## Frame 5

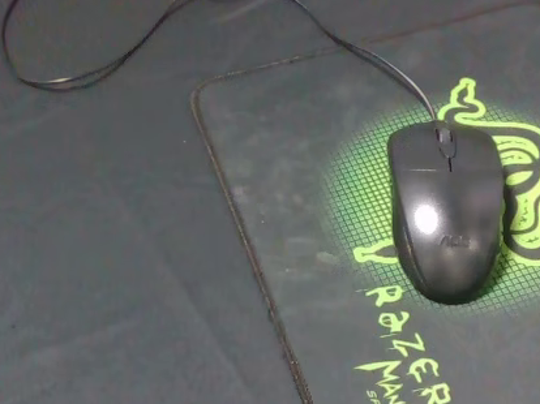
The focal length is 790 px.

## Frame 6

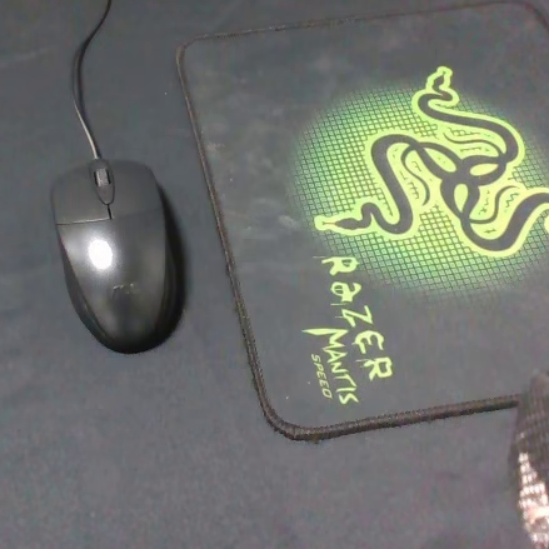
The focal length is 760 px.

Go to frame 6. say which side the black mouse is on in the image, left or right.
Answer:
left
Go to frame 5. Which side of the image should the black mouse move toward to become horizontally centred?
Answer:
left
